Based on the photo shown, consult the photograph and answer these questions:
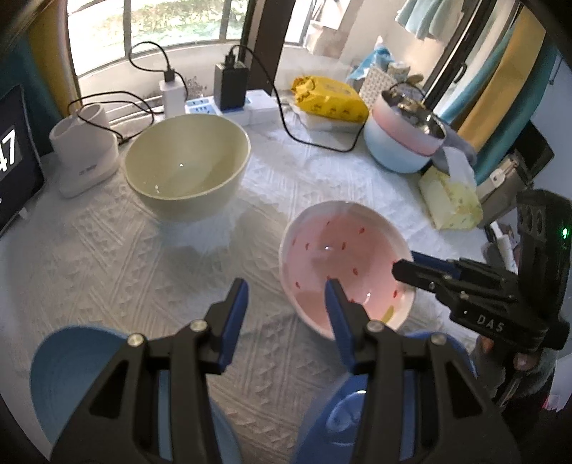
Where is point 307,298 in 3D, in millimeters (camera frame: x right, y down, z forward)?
(21, 61, 189)

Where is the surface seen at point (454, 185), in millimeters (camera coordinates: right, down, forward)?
(254, -68, 249)

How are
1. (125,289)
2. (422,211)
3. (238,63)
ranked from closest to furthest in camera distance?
(125,289), (238,63), (422,211)

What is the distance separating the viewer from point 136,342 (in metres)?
0.06

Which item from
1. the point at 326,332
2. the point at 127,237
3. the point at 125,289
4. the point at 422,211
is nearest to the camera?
the point at 326,332

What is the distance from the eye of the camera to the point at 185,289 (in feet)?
0.57

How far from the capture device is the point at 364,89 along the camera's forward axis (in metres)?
0.36

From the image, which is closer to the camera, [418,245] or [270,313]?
[270,313]

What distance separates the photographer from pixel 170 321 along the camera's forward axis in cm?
15.7

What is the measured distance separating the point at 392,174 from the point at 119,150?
1.365ft

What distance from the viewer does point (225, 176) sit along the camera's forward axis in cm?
22.3

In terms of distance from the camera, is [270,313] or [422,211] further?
[422,211]

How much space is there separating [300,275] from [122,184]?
23.0 centimetres

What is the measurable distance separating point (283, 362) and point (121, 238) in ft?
0.64

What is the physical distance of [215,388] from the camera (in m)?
0.14

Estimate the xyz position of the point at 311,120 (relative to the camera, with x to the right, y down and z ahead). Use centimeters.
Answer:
(4.3, -17.3, 31.4)

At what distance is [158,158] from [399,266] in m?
0.25

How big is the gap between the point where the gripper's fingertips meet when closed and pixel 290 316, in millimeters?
68

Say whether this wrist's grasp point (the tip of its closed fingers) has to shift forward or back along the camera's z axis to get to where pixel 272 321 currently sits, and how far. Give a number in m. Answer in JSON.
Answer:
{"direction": "forward", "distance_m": 0.047}

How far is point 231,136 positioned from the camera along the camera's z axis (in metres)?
0.20

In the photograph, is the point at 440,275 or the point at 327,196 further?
the point at 327,196

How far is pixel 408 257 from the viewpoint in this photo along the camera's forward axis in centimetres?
17.2

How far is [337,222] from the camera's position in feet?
0.65

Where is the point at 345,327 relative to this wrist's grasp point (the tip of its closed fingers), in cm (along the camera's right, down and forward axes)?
(2.5, 0.5, -5.0)

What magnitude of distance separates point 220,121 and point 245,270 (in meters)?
0.15

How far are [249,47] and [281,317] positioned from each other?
46.9 cm

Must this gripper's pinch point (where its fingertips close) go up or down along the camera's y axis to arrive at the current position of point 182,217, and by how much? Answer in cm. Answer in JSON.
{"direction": "up", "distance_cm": 4.6}
